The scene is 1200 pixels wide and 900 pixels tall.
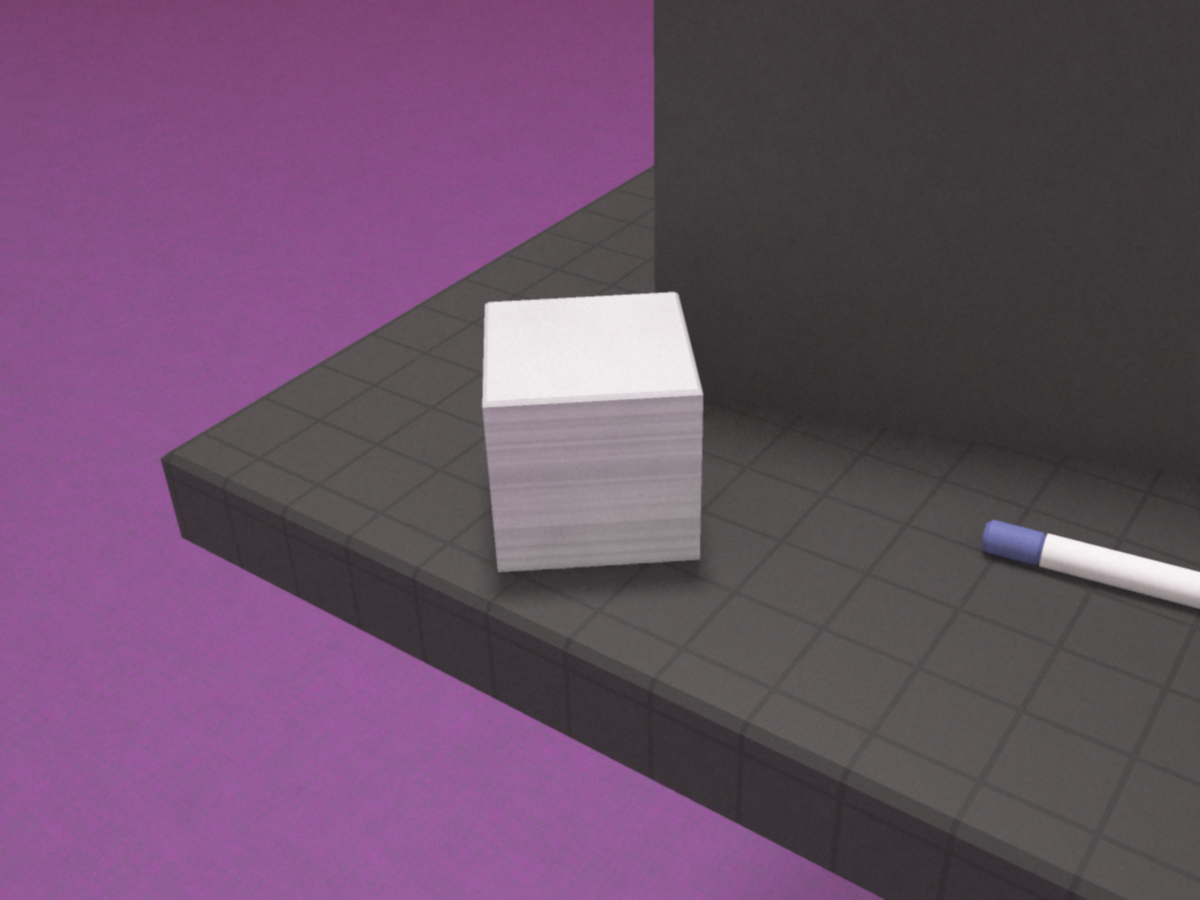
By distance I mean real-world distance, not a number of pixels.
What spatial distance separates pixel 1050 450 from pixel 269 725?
1.06 meters

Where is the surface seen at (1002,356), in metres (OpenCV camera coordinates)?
(0.098, -0.023, 0.309)

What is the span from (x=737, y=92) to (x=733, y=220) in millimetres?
32

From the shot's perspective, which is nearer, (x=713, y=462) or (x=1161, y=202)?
(x=1161, y=202)

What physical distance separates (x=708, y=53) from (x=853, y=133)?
0.04 metres

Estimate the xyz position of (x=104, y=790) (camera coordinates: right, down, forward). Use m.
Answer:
(-0.460, 0.316, 1.181)

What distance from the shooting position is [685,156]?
0.31 metres

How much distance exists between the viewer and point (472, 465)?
0.32m

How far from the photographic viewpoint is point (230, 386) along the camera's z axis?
5.838 ft

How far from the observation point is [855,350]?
0.32m

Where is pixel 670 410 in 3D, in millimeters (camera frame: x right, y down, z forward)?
(15, -8, 264)

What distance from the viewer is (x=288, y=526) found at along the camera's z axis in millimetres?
310

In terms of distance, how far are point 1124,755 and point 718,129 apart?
0.16m

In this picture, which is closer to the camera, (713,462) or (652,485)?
(652,485)

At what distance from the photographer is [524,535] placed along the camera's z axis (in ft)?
0.92

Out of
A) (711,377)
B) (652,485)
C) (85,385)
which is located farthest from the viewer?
(85,385)

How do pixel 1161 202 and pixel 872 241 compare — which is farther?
pixel 872 241

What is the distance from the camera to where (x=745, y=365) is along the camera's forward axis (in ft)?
1.10

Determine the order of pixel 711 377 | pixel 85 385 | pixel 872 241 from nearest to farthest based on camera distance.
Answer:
pixel 872 241
pixel 711 377
pixel 85 385

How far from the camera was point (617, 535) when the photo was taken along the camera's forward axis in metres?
0.28

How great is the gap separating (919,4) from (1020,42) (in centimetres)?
2.3

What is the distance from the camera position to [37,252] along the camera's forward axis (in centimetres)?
216.5
